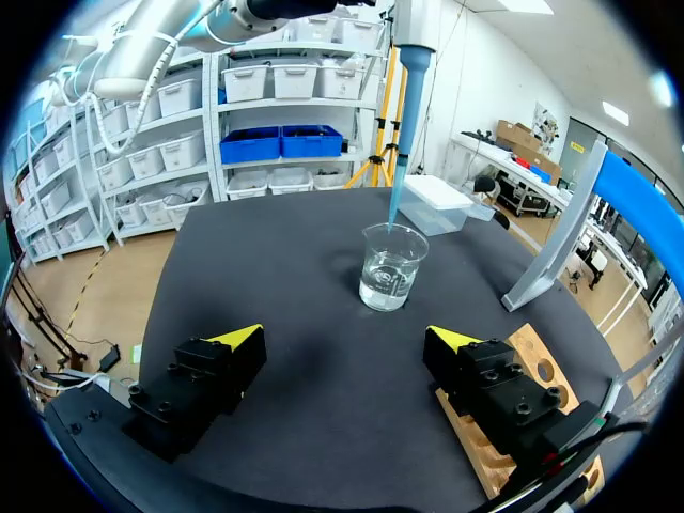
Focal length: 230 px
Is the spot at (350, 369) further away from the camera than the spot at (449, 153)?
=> No
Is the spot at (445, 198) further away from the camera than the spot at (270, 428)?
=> Yes
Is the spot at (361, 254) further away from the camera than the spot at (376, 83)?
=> No
